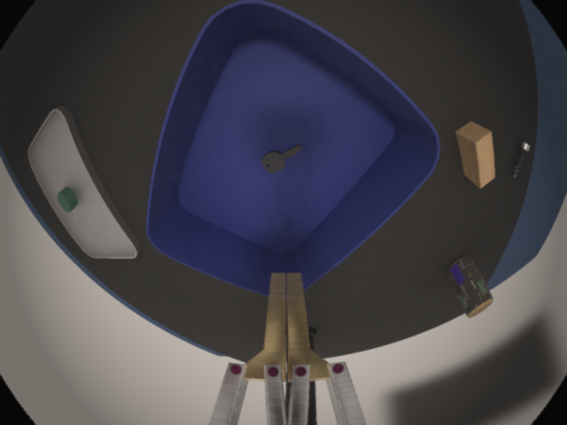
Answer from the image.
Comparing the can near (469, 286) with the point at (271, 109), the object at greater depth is the can near (469, 286).
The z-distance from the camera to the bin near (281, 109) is 17.2 centimetres.
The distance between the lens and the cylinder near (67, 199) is 21.7 centimetres.
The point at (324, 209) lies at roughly 24.0 centimetres from the camera.
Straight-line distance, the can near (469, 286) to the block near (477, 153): 27.3 centimetres.
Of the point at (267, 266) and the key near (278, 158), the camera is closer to the key near (278, 158).
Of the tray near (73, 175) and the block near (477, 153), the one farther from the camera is the tray.
